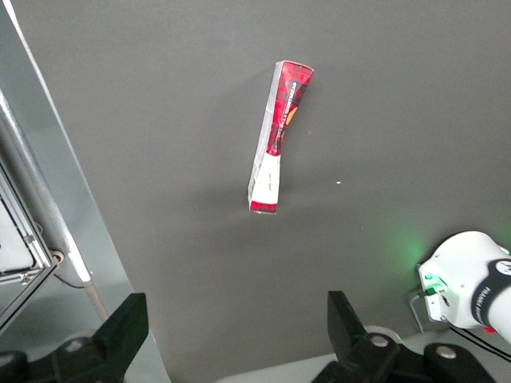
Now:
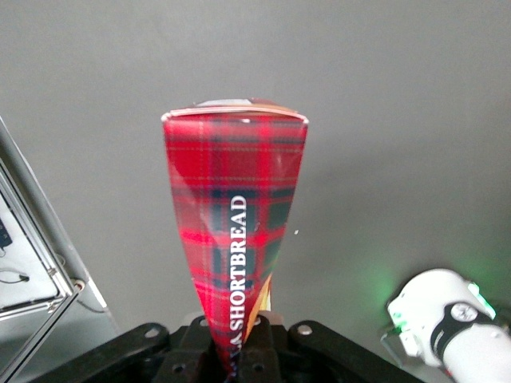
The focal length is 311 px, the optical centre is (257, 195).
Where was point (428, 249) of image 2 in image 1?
[466, 209]
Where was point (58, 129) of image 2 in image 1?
[85, 38]
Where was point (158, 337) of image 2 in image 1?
on the gripper
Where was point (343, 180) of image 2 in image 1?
[395, 127]
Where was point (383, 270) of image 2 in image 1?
[419, 229]
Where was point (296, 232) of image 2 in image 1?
[339, 182]
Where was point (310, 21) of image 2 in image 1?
out of view
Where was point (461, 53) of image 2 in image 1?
out of view
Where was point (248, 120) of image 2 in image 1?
moved
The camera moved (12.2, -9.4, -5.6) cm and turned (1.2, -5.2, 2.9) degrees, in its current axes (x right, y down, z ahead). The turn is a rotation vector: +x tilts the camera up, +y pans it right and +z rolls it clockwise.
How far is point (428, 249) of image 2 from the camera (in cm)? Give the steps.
Match in image 1: (466, 209)
Lens distortion: small
With the camera's turn undone = (466, 209) rotated by (-1.2, 5.2, -2.9) degrees = (511, 205)
Shift in x = 511 − 428 = 83 px
Pixels from centre = 511 − 257 = 254 px
Depth = (focal length × move right − pixels from centre × move ahead) ÷ shift = (311 × 12.2 − 254 × (-5.6)) ÷ 83 = (3794.2 − (-1422.4)) ÷ 83 = 5216.6 ÷ 83 = 62.9 cm
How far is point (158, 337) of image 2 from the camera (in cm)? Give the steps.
Match in image 1: it moves with the camera, so can't triangulate
Depth ≈ 10.6 cm
